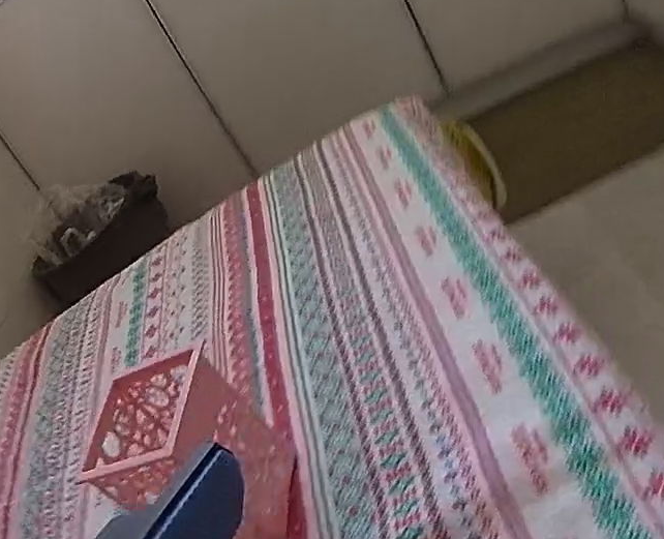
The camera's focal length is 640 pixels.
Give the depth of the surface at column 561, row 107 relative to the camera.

Approximately 1124 millimetres

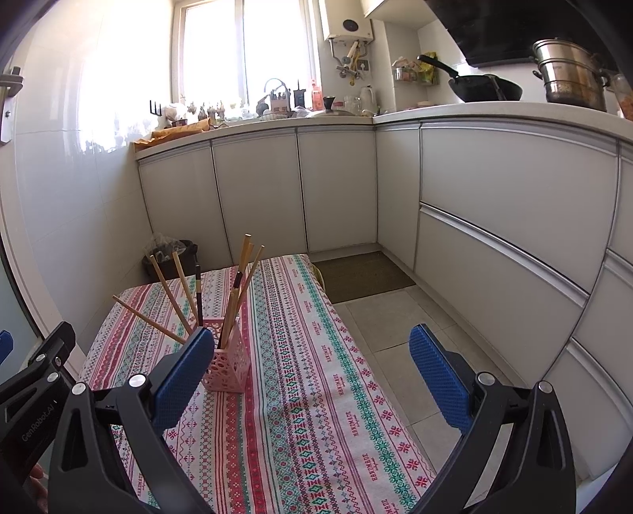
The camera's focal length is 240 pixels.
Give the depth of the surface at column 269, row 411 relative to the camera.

Approximately 294 millimetres

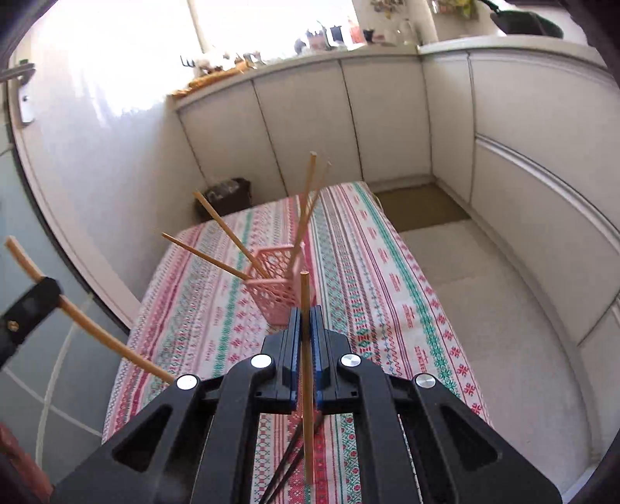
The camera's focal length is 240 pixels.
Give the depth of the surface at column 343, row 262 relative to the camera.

Approximately 439 millimetres

